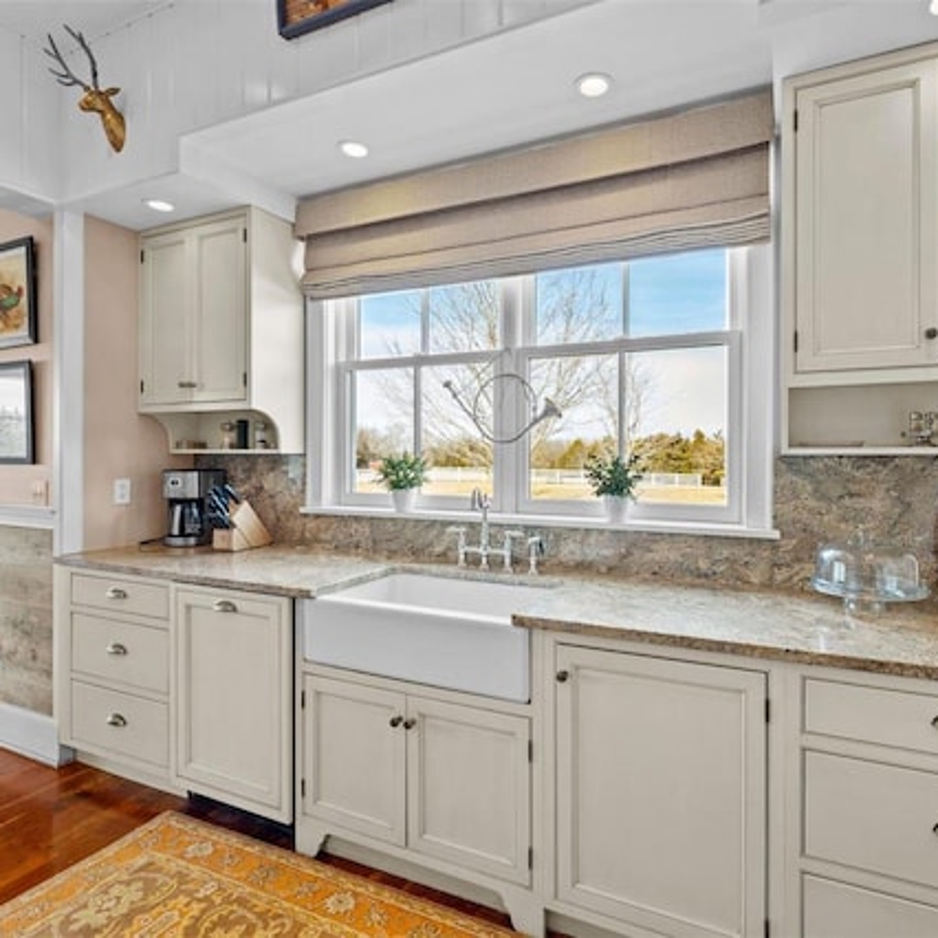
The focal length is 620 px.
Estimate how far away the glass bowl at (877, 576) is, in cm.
170.0
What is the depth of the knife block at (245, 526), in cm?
278.7
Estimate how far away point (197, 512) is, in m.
2.88
